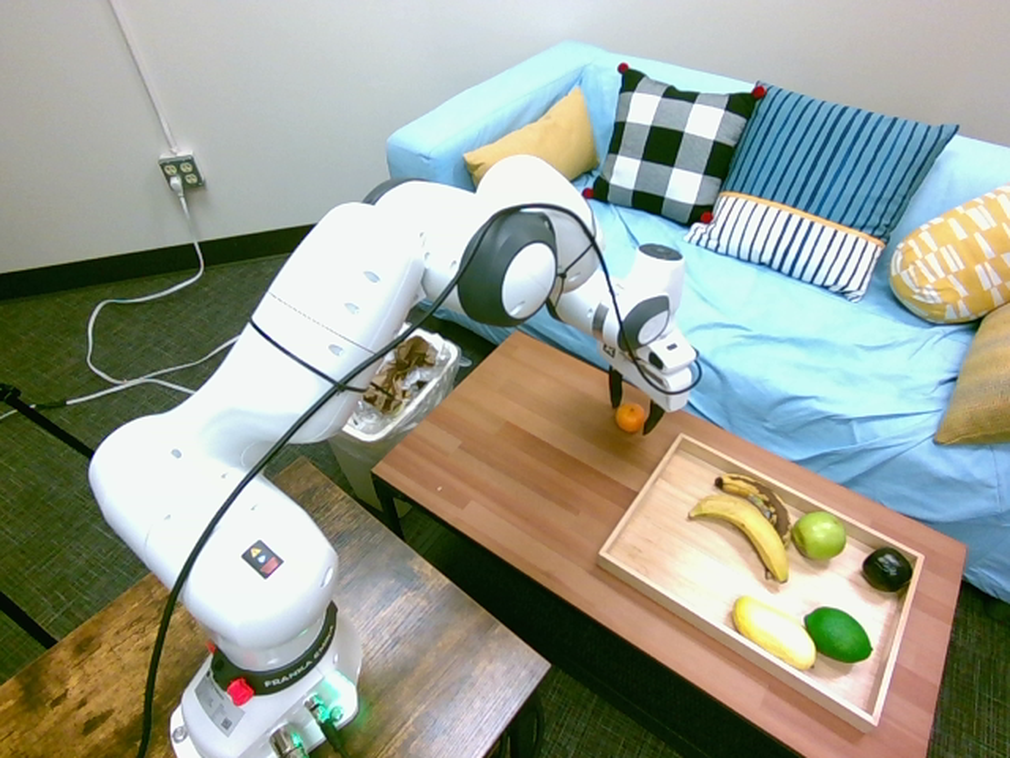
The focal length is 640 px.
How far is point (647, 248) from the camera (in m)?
0.95
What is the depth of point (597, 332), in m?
0.94
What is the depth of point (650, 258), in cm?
93.6
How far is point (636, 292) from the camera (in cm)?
91.8
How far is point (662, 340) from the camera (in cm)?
101.7
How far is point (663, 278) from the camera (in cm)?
93.5
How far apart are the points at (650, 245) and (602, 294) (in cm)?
11.8
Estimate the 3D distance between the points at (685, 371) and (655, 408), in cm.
9.9
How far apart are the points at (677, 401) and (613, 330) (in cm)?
20.3
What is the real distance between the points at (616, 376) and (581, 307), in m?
0.26
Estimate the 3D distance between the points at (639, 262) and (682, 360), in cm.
17.6
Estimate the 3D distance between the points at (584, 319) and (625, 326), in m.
0.07
